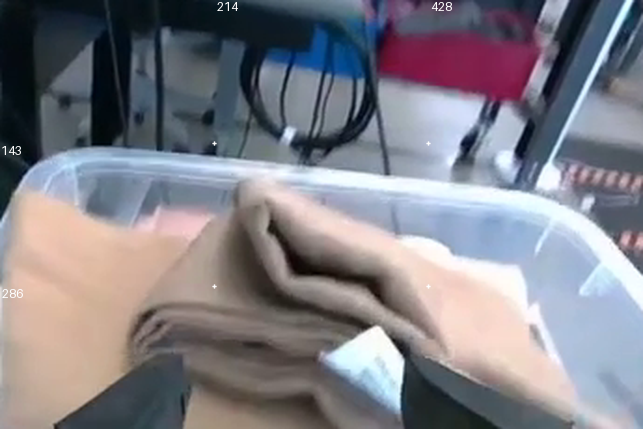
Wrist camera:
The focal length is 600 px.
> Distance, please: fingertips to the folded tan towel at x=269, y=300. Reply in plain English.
5.4 centimetres in a straight line.
